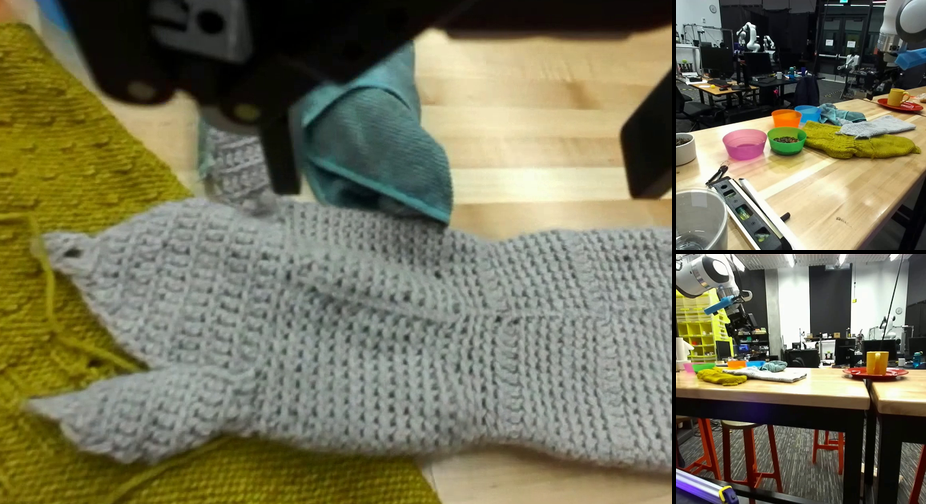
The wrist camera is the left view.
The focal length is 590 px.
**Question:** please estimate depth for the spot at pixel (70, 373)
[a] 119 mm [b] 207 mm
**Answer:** [b] 207 mm

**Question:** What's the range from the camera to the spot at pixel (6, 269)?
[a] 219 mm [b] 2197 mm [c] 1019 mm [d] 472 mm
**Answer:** [a] 219 mm

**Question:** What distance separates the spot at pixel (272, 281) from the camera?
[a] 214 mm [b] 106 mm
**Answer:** [a] 214 mm

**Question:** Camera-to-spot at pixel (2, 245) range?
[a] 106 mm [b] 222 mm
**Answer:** [b] 222 mm

